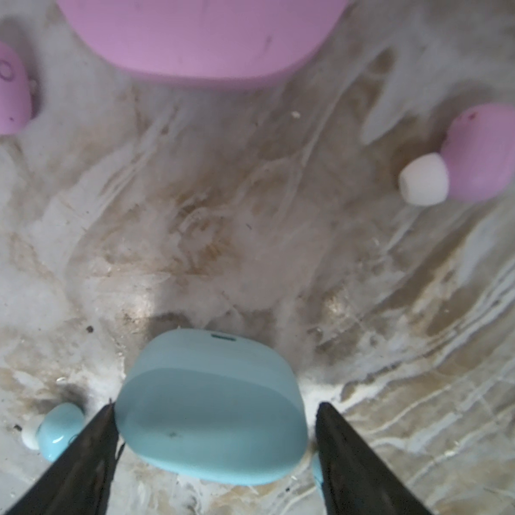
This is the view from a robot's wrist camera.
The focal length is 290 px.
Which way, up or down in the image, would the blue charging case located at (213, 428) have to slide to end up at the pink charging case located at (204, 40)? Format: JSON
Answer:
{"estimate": "up"}
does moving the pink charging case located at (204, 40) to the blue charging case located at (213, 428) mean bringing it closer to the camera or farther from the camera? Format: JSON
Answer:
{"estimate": "farther"}
